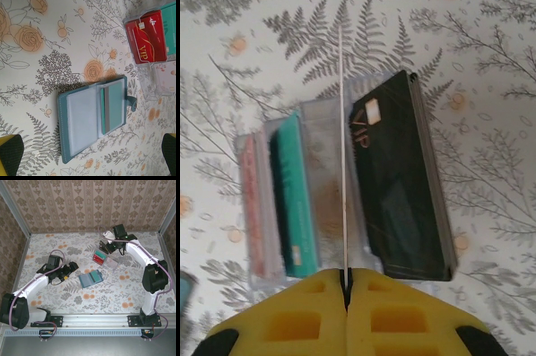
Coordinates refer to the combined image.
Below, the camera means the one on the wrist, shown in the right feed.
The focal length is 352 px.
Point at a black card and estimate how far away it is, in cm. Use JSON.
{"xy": [397, 182], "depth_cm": 15.3}
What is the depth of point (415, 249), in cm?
14.5
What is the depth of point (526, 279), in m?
0.246
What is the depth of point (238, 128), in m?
0.266
